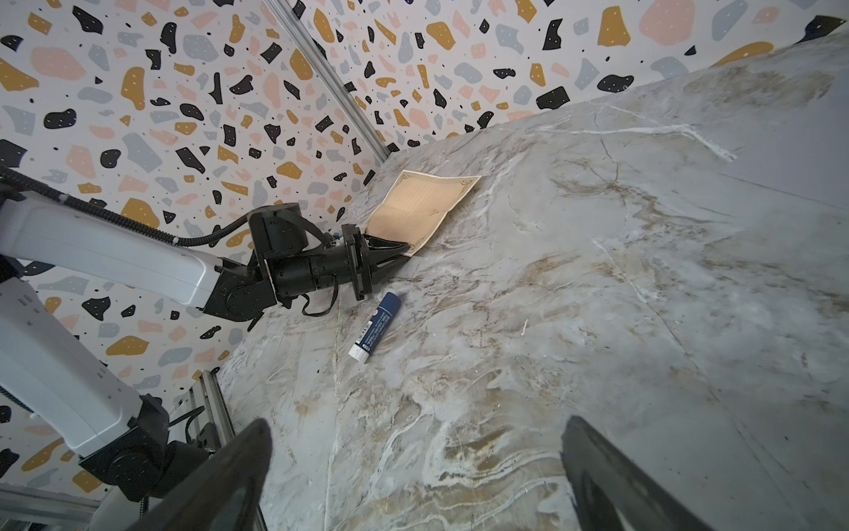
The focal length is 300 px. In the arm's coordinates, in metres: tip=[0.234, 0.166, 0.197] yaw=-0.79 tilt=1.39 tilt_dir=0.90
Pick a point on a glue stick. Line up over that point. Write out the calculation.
Glue stick: pixel (387, 308)
Going straight down, the gripper lands: below the image
Error right in the image ≈ -0.148 m
Error up in the image ≈ 0.248 m
Image right, in the arm's axes = (cos(yaw), sin(yaw)) = (cos(-0.79), sin(-0.79)) = (0.704, -0.710)
Image up, in the arm's axes = (-sin(yaw), cos(yaw)) = (0.710, 0.704)
Move = error right · image right + error up · image up = -0.148 · (0.704, -0.710) + 0.248 · (0.710, 0.704) = (0.072, 0.280) m
Goal = tip + move = (0.234, 0.166) + (0.072, 0.280) = (0.306, 0.446) m
Length of the move = √(0.072² + 0.280²) = 0.289 m
Lined up already (within 0.02 m)? 0.289 ≥ 0.02, so no
